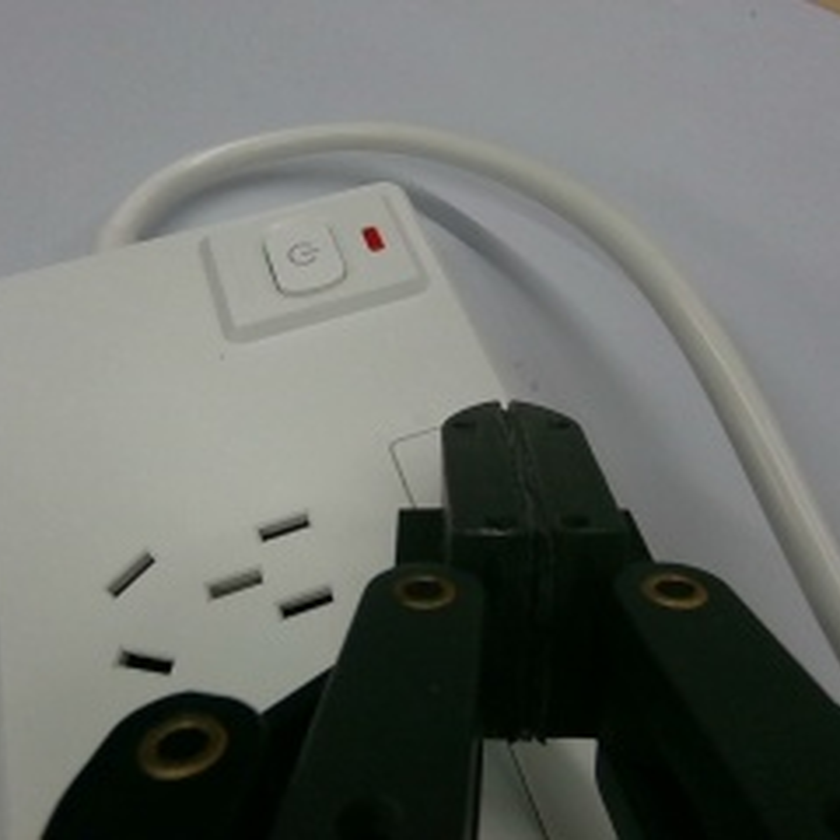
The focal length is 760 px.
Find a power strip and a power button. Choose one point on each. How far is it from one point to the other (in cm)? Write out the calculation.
Power strip: at (232, 365), depth ~ 13.1 cm
Power button: at (302, 257), depth ~ 14.2 cm
Gap across the image ~ 2.3 cm
Depth gap = 14.2 - 13.1 = 1.1 cm
Distance = sqrt(gap across the image**2 + depth gap**2) = sqrt(2.3**2 + 1.1**2) = 2.5 cm
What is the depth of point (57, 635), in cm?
10.7
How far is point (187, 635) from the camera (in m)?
0.106
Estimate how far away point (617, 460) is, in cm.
15.2
